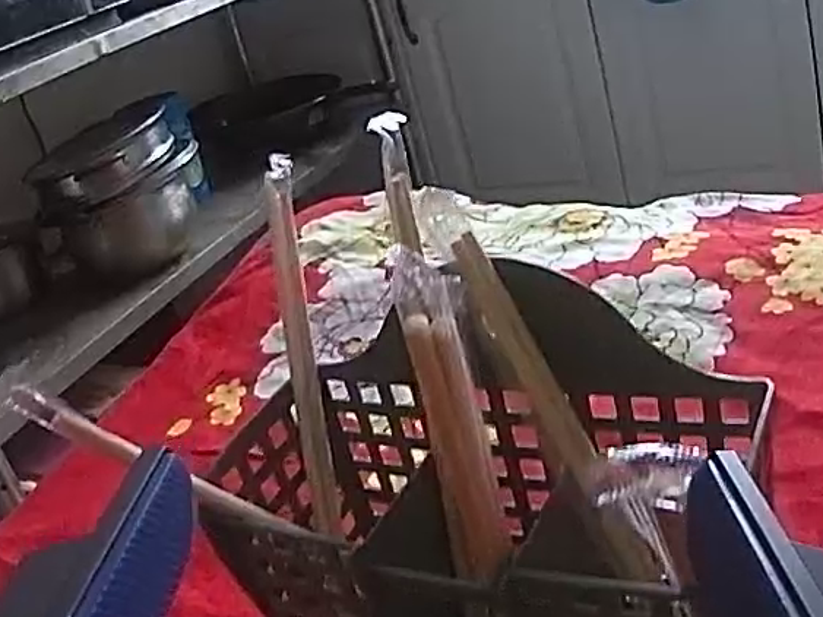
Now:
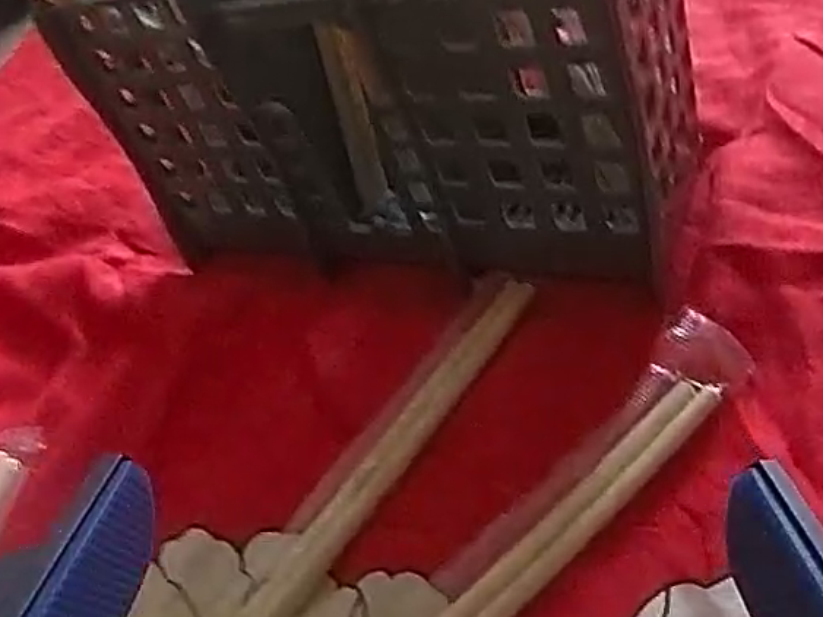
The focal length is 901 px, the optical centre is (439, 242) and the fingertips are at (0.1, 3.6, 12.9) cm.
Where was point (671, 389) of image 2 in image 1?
out of view
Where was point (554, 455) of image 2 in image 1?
out of view
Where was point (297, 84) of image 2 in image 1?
out of view
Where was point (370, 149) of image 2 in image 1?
out of view
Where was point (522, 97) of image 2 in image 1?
out of view
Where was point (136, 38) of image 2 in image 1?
[299, 563]
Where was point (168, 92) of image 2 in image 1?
[322, 602]
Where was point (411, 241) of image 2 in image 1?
out of view
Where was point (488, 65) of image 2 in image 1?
out of view
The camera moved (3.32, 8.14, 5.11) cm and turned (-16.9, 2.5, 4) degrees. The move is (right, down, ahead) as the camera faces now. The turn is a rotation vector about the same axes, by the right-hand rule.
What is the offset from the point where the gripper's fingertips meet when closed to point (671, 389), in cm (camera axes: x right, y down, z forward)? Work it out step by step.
In image 1: out of view, so can't triangulate
Depth by eye ≈ 20.7 cm
Right of the camera ≈ 5.5 cm
Down from the camera ≈ 3.5 cm
From the fingertips = (right, down, depth) - fingertips = (5.5, 3.5, 20.7) - (0.1, 3.6, 12.9) = (5.4, -0.1, 7.8) cm
Between the fingers? no
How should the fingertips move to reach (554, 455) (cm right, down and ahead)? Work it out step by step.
In image 1: out of view, so can't triangulate
Depth by eye ≈ 20.5 cm
Right of the camera ≈ 2.7 cm
Down from the camera ≈ 5.0 cm
From the fingertips = (right, down, depth) - fingertips = (2.7, 5.0, 20.5) - (0.1, 3.6, 12.9) = (2.6, 1.4, 7.6) cm
Between the fingers? no
